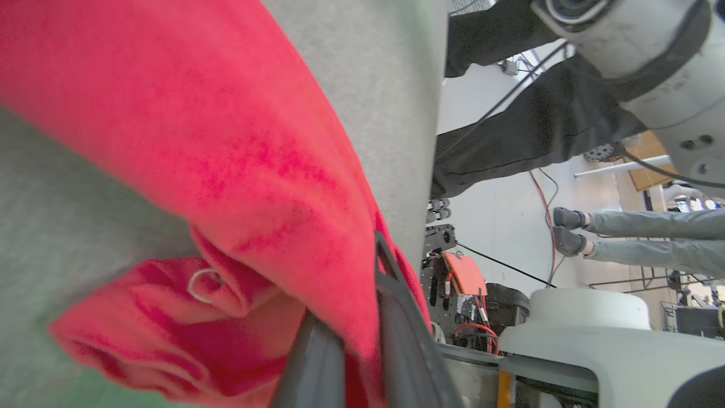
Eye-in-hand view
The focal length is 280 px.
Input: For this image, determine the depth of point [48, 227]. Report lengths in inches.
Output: 3.3
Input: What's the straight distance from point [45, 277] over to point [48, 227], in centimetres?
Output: 1.6
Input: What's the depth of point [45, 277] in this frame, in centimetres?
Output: 8.2
